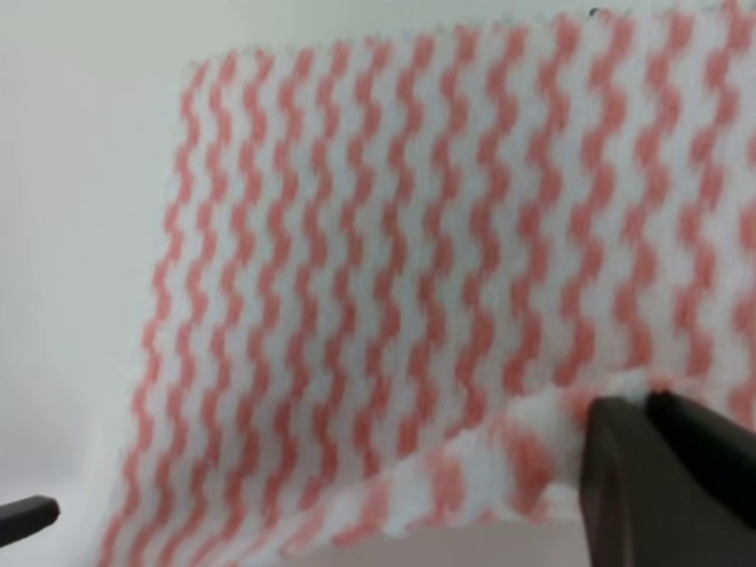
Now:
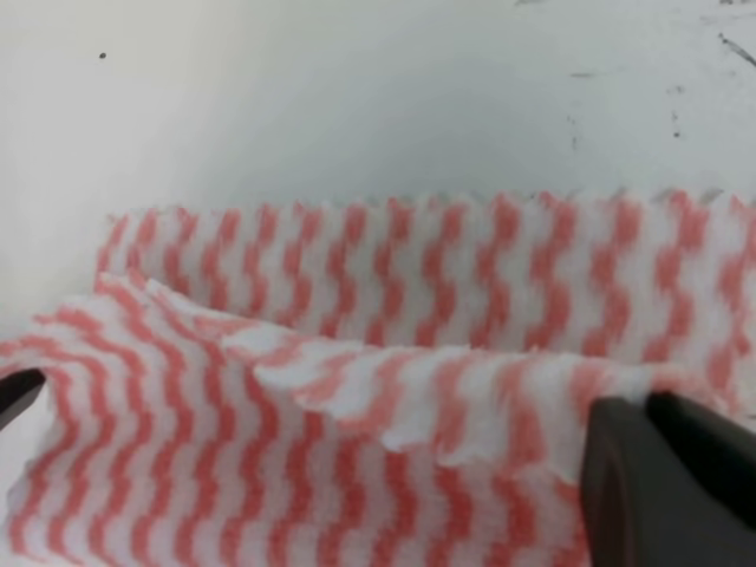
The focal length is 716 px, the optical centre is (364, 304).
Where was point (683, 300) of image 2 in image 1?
[731, 95]
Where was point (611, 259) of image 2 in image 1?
[665, 64]
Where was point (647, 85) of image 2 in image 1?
out of view
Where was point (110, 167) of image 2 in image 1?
[191, 18]
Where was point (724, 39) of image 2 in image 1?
out of view
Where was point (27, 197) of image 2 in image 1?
[113, 52]
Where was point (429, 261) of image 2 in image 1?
[494, 78]
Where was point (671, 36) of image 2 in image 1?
out of view
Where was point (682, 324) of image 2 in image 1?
[730, 116]
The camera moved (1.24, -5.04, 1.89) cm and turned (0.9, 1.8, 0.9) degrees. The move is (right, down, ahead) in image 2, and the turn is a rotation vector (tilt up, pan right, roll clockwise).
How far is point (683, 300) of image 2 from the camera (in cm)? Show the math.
In image 1: (731, 95)
Lens distortion: small
With the camera's turn undone = (731, 95) rotated by (-0.9, -1.8, -0.9) degrees = (698, 105)
Shift in y = 105 - 300 = -195 px
Pixels from centre = 105 - 304 = -199 px
Depth = (focal length × move down - pixels from centre × move ahead) / shift = (716 × (-5.04) - (-199) × 1.89) / (-195) = (-3608.64 - (-376.11)) / (-195) = -3232.53 / (-195) = 16.6 cm
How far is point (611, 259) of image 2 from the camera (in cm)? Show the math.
In image 1: (665, 64)
Lens distortion: small
With the camera's turn undone = (665, 64) rotated by (-0.9, -1.8, -0.9) degrees = (634, 75)
Shift in y = 75 - 259 = -184 px
Pixels from centre = 75 - 304 = -229 px
Depth = (focal length × move down - pixels from centre × move ahead) / shift = (716 × (-5.04) - (-229) × 1.89) / (-184) = (-3608.64 - (-432.81)) / (-184) = -3175.83 / (-184) = 17.3 cm
